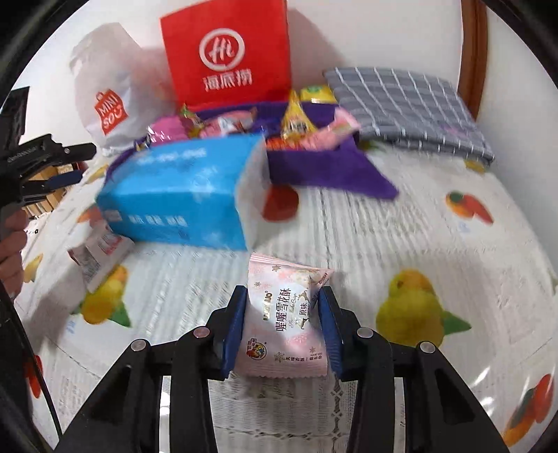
How much distance lies between the surface at (174,84) and the surface at (268,167), point to point? Reply in plain English.
Answer: From the surface at (174,84) to the surface at (268,167) it is 32.6cm.
Has the surface at (393,209) got more than 11cm of space between it and the camera? Yes or no?
Answer: Yes.
Tell me the distance from the viewpoint to the surface at (433,228). Reply in plain English.
Answer: Relative to the camera, the surface at (433,228) sits at a depth of 16.3cm.
How far off is the surface at (174,84) from whoever took this picture? Reply in plain English.
Answer: The scene depth at the surface at (174,84) is 30.4cm.
What's the depth to the surface at (175,228)? Reply in plain English.
Answer: The range from the camera to the surface at (175,228) is 15.3cm.
Determine whether the surface at (268,167) is positioned at a distance of less than 38cm from the camera. Yes or no?
Answer: Yes.
Can you measure the surface at (428,171) to the surface at (433,228)? Reply in plain English.
Answer: The estimated distance from the surface at (433,228) to the surface at (428,171) is 11.6cm.
